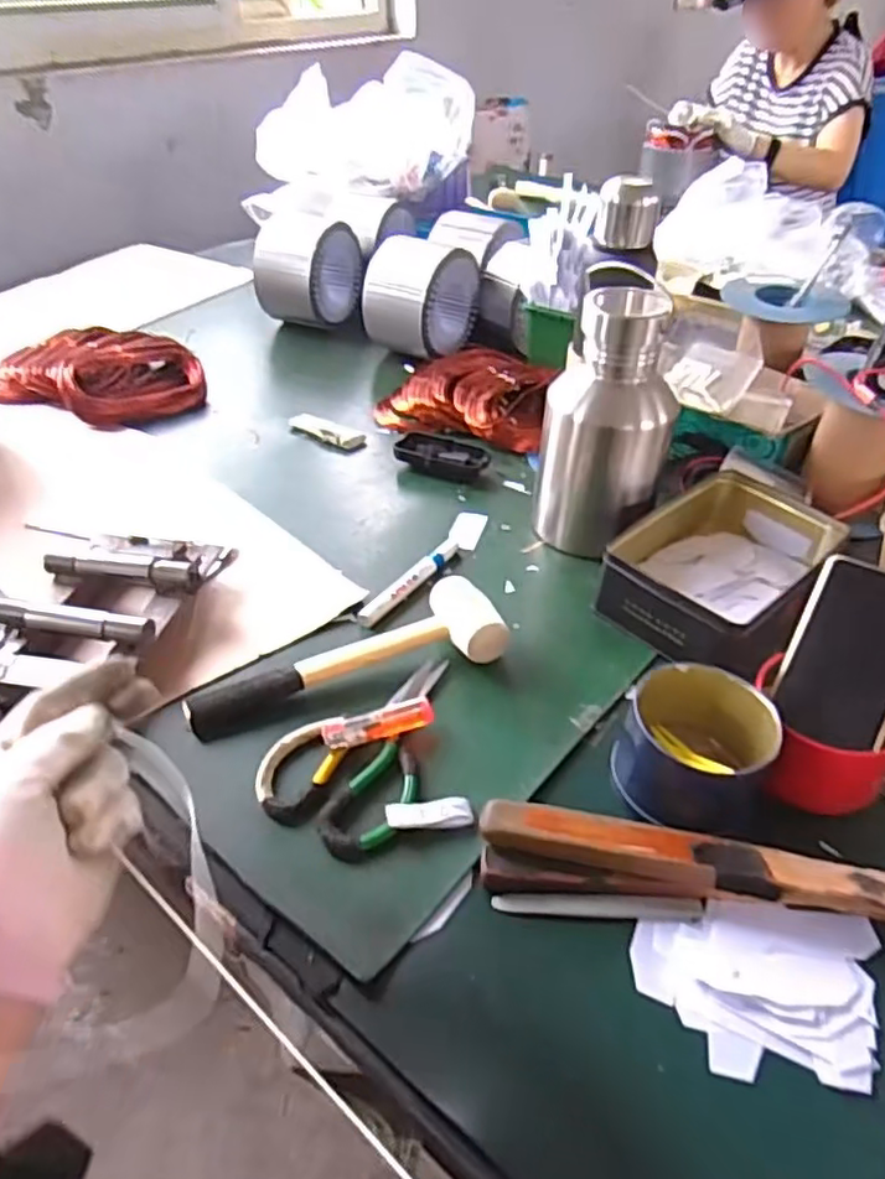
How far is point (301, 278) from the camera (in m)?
1.12
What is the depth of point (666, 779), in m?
0.49
